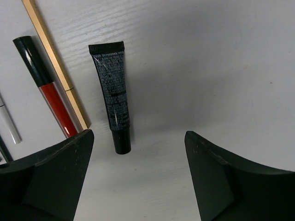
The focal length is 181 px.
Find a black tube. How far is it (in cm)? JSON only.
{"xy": [113, 99], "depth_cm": 14.3}
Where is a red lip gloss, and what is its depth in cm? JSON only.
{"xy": [51, 94], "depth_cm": 14.9}
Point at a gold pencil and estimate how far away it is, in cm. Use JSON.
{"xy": [55, 64], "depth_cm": 14.5}
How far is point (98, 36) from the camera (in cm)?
14.0
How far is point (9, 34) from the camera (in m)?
0.139
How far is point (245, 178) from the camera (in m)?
0.061
